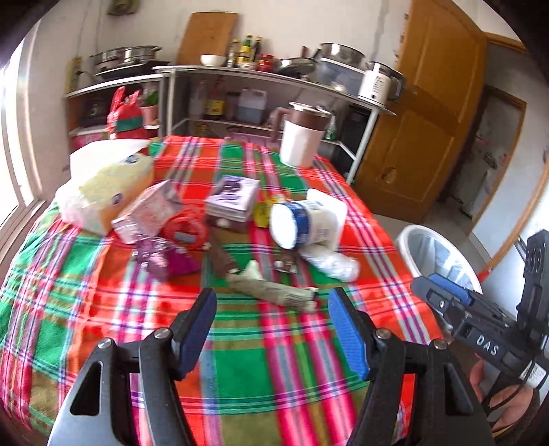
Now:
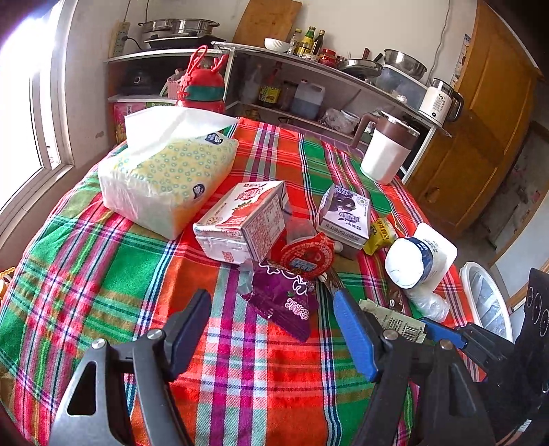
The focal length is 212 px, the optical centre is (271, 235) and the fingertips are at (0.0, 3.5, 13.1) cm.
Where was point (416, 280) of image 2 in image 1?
[294, 238]
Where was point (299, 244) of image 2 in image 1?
[171, 221]
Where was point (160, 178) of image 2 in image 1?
[91, 194]
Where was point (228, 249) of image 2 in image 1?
[130, 232]
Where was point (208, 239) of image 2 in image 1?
[120, 228]
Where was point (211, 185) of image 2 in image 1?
[129, 193]
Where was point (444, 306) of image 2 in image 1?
[349, 264]
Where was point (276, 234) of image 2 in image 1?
[165, 218]
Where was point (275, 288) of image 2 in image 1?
[145, 249]
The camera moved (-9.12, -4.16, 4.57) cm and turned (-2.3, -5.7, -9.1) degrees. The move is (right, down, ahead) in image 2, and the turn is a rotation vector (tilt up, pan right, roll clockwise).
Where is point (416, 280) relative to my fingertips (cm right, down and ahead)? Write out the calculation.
Match in image 1: (294, 238)
Lens distortion: too large to triangulate
Depth: about 15.8 cm
Right of the camera: about 13.3 cm
Down from the camera: about 4.0 cm
Offset = (right, down, depth) - fingertips = (13.3, 4.0, 15.8) - (0.0, 3.5, 13.1) = (13.3, 0.5, 2.7) cm
Between the fingers? no
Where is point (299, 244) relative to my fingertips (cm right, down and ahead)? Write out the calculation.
Match in image 1: (171, 221)
Lens distortion: too large to triangulate
Depth: about 14.7 cm
Right of the camera = (x - centre x) * depth / focal length = (299 - 271) * 14.7 / 212 = 1.9 cm
Down from the camera = (y - centre y) * depth / focal length = (244 - 235) * 14.7 / 212 = 0.6 cm
Offset = (right, down, depth) - fingertips = (1.9, 0.6, 14.7) - (0.0, 3.5, 13.1) = (1.9, -2.9, 1.6) cm
Between the fingers? no
